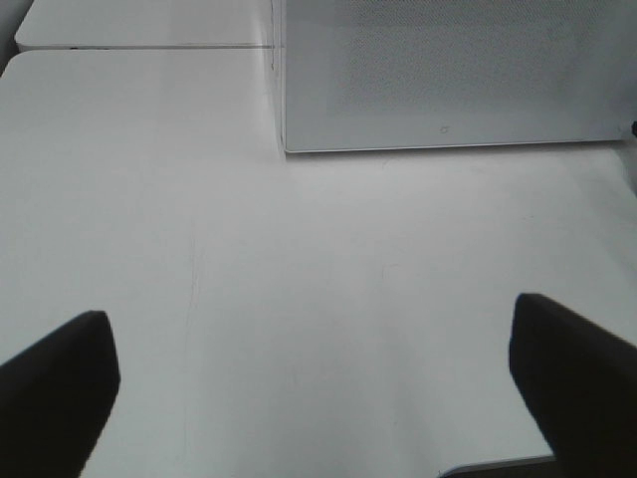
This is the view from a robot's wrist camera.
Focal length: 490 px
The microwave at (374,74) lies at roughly 47.0 centimeters from the camera.
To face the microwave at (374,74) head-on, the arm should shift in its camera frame up.
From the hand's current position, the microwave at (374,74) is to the right.
